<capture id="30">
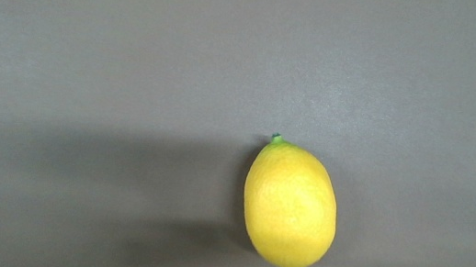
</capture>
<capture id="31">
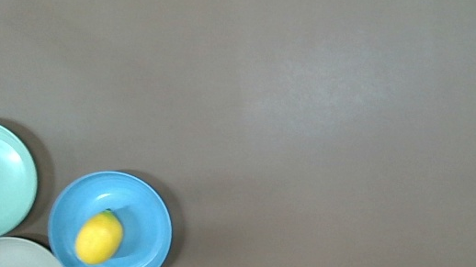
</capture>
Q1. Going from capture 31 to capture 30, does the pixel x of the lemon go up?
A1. Yes.

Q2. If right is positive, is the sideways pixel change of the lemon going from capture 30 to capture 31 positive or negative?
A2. Negative.

